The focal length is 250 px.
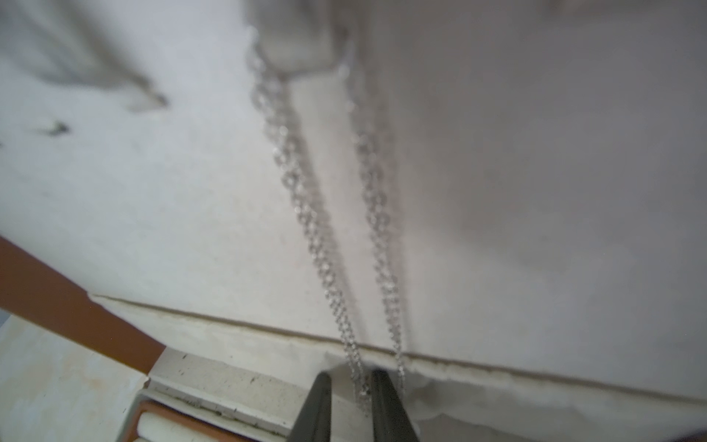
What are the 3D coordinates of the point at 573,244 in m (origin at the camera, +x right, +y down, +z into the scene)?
(0.034, 0.001, 0.038)

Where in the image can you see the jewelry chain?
[306,214]

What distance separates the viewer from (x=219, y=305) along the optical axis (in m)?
0.09

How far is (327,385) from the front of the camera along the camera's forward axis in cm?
8.5

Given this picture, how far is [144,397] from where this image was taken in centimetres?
14.0

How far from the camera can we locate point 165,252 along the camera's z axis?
2.76 inches

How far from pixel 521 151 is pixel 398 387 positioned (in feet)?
0.26

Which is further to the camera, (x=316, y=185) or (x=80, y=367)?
(x=80, y=367)

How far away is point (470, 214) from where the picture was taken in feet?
0.13

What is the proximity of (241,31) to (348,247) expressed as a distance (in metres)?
0.04

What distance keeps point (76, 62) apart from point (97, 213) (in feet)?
0.13

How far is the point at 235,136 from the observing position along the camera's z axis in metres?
0.04

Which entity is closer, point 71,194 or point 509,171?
point 509,171

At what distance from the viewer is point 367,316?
0.215ft

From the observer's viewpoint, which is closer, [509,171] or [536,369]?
[509,171]

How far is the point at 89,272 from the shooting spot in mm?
101

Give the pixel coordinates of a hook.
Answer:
[294, 41]

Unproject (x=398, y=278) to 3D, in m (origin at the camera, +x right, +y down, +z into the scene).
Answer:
(0.010, 0.009, 0.053)
